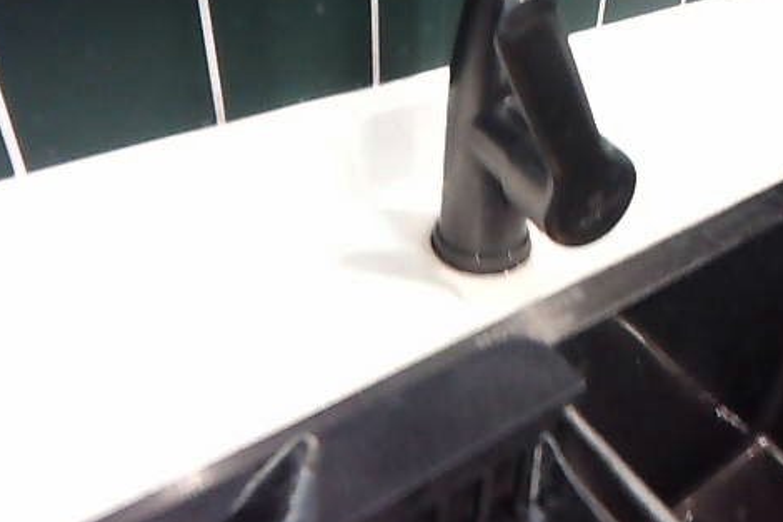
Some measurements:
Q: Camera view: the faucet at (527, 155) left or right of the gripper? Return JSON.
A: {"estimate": "right"}
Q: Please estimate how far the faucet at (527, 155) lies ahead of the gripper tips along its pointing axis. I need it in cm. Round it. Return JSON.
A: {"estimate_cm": 18}
